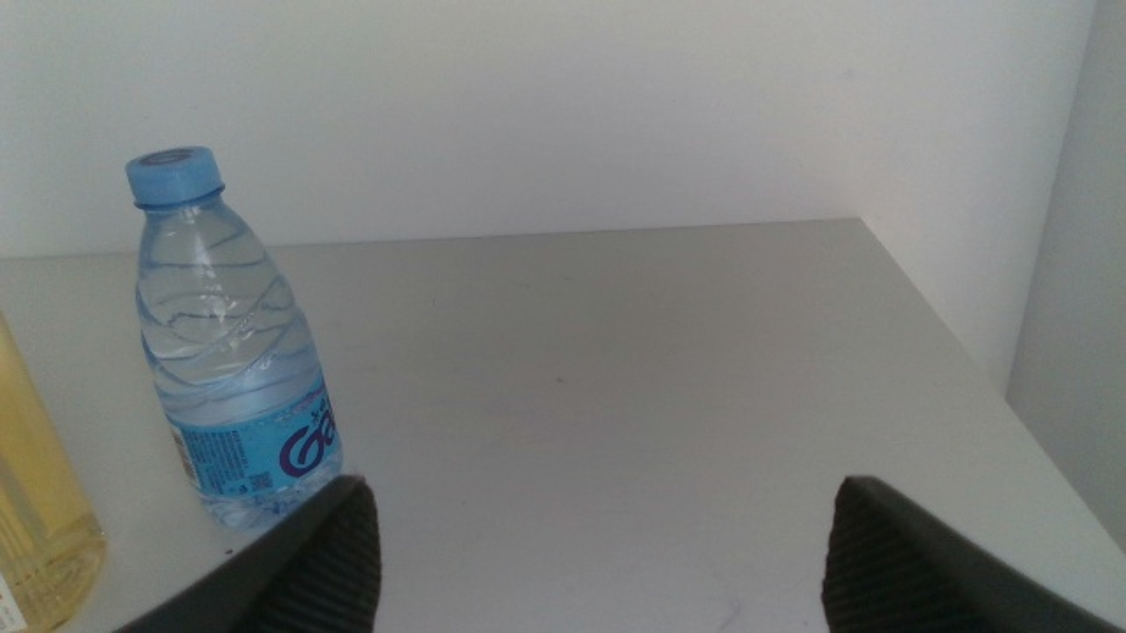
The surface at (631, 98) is 10.7 cm above the table.
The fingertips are 16.7 cm off the table.
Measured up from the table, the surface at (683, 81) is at 11.8 cm.
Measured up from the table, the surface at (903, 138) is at 6.8 cm.
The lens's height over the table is 25.2 cm.
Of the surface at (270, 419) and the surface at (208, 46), the surface at (270, 419) is lower.
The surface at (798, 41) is 14.3 cm above the table.
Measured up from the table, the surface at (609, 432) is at 0.0 cm.
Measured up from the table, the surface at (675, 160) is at 5.7 cm.
